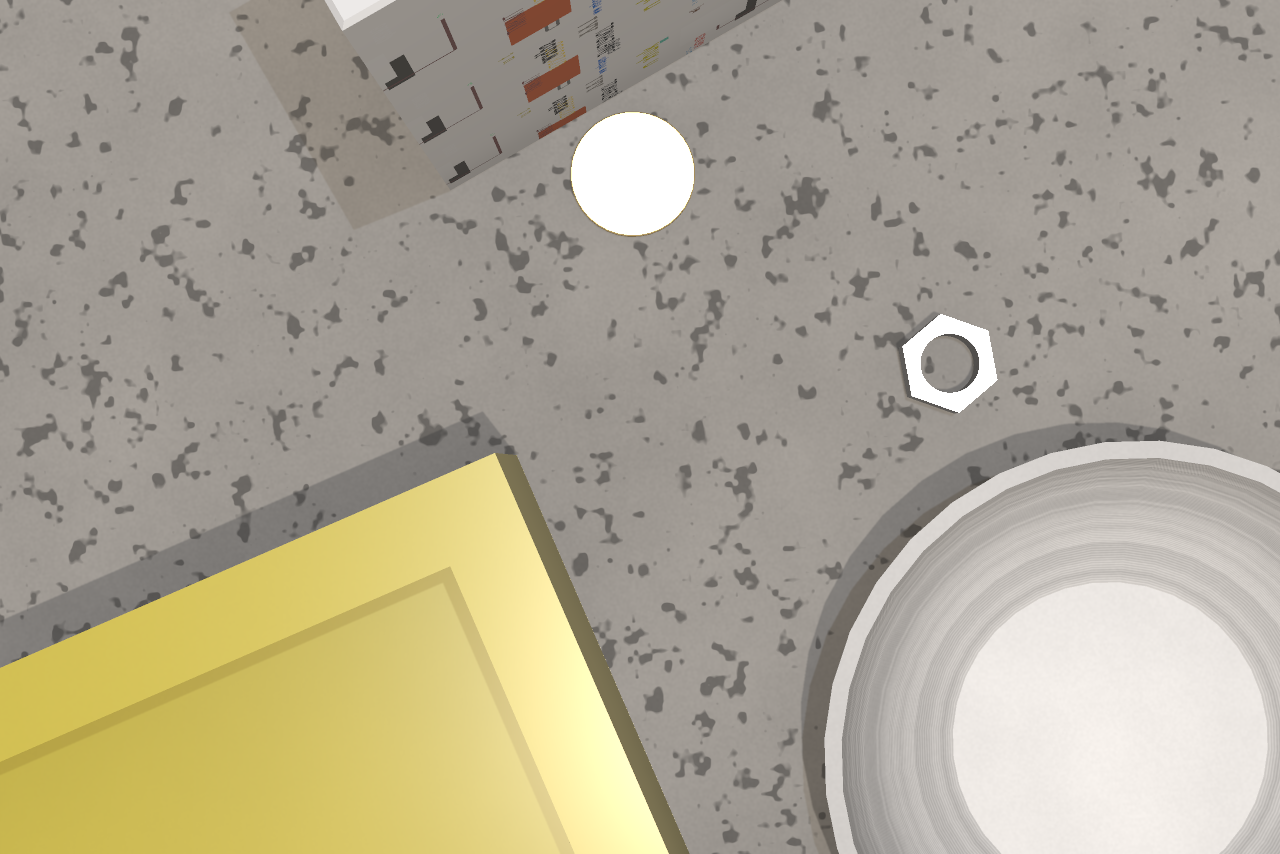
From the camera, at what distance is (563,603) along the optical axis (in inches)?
16.95

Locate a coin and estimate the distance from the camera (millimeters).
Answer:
(632, 174), 494 millimeters

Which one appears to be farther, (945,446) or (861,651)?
(945,446)

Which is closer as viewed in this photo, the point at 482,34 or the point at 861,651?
the point at 482,34

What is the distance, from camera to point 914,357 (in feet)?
1.599

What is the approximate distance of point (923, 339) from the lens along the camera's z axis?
487 mm

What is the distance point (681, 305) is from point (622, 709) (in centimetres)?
7.7

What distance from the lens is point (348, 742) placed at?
1.613 ft

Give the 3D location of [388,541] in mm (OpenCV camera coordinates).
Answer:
(-40, 18, 420)

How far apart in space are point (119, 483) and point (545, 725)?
0.118 meters

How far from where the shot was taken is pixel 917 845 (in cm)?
48.1

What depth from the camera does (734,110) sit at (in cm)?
49.7

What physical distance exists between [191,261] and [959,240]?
14.4 centimetres

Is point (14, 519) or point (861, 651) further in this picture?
point (14, 519)

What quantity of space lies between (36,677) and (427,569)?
2.53 inches

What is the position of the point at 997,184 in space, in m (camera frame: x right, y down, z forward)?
(0.067, -0.045, 0.496)

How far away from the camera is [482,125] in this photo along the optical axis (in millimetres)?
442

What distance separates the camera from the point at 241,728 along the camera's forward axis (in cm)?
49.2
